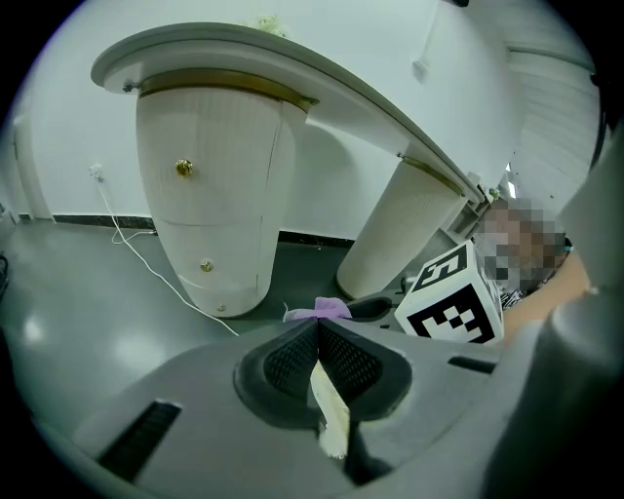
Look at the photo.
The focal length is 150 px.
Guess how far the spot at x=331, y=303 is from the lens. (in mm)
About 197mm from the camera.
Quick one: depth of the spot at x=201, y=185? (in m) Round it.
Its depth is about 0.19m.
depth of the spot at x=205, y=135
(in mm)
Estimated at 146mm.
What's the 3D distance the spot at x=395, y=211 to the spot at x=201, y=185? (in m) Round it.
They're about 0.59m apart.
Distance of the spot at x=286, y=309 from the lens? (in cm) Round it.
66cm, roughly.
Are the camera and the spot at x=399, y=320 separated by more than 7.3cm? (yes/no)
yes
